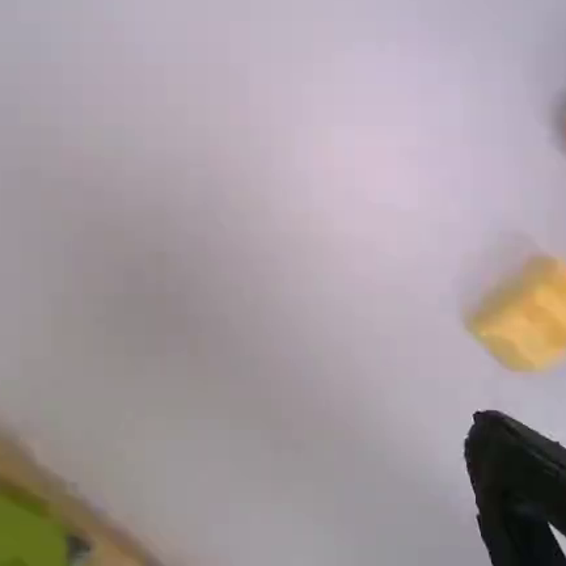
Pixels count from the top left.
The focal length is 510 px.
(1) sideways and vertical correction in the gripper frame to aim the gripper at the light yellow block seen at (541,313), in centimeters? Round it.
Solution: Right 15 cm, then down 6 cm.
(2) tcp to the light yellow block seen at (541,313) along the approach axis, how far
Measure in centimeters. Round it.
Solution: 13 cm.
